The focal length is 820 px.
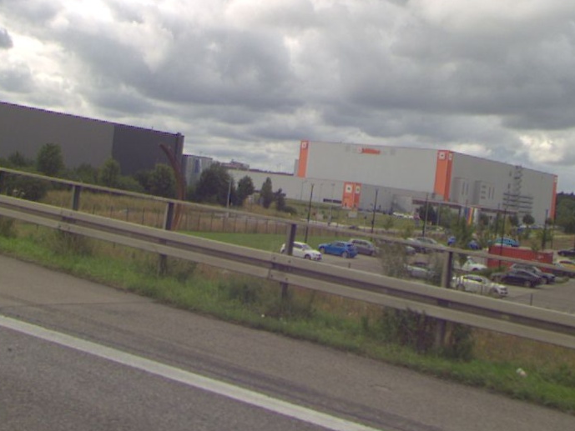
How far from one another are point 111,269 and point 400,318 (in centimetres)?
418

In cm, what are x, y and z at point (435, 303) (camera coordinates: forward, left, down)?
(859, -152, 88)

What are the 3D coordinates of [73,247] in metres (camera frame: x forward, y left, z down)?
(11.98, 3.13, 0.45)

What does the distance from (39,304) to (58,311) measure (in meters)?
0.34

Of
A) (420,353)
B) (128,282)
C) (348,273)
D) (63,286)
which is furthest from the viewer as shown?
(128,282)

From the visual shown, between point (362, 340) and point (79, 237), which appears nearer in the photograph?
point (362, 340)

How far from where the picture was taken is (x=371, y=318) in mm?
9357

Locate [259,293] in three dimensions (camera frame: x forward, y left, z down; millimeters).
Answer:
(9997, 350, 898)

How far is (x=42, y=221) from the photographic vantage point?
40.5ft

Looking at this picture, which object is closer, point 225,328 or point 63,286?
point 225,328

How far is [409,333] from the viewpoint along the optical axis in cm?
882

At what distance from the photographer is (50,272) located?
10817 millimetres

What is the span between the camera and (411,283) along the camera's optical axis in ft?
28.5

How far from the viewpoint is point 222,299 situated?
10.0m

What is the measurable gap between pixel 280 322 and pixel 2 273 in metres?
3.57

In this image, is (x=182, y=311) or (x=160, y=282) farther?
(x=160, y=282)

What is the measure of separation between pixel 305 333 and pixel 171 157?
2413 inches

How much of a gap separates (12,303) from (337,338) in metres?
3.30

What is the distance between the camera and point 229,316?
30.4ft

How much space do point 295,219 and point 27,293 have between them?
3.10 m

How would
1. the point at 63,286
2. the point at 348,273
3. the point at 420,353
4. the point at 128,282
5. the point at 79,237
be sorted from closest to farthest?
the point at 420,353 < the point at 348,273 < the point at 63,286 < the point at 128,282 < the point at 79,237

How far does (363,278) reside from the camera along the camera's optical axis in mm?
9007

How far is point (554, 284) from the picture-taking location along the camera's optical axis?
7716 cm
